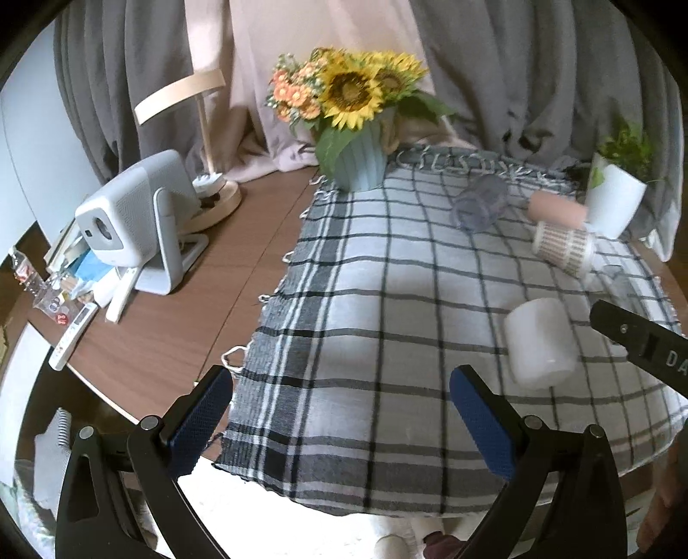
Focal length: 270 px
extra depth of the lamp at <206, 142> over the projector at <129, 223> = 23.8 centimetres
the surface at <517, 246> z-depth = 32.0 centimetres
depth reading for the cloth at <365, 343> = 24.9 centimetres
